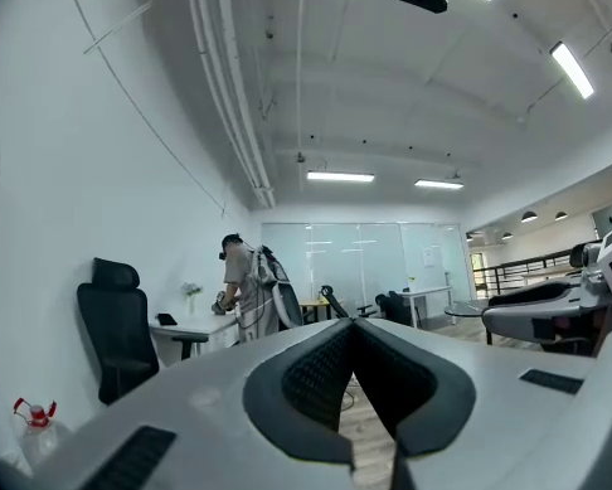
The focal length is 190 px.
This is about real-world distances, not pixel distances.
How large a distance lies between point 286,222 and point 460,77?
4136 millimetres

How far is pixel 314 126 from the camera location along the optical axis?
3.06 metres

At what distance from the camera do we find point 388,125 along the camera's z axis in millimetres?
2834

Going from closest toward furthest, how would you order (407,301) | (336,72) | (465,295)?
(336,72) < (407,301) < (465,295)

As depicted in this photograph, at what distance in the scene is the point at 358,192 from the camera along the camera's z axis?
433.4cm

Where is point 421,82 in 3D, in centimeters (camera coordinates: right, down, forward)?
(158.0, -240.8, 187.6)

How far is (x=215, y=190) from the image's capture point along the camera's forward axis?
2513 millimetres

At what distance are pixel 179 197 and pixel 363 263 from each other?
3467 millimetres

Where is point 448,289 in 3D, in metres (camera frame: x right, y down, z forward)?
(2.682, 0.923, 2.986)

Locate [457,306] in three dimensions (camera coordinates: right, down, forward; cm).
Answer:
(131.7, 59.6, 133.7)

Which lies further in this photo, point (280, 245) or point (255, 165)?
point (280, 245)

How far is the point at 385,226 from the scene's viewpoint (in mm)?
4188

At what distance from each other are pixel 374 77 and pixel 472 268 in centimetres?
508.8

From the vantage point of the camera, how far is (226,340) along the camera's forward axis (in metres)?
2.71

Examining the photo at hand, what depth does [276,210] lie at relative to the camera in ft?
13.71

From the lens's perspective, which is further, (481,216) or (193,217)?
(481,216)

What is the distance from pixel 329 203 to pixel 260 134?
2.06m

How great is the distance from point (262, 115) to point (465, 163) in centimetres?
468.6

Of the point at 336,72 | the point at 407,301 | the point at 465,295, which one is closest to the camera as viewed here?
the point at 336,72

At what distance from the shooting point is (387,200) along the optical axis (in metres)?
4.31

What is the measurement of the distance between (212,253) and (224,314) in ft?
2.91

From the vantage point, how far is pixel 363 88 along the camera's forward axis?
86.09 inches

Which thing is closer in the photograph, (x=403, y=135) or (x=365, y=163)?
(x=403, y=135)
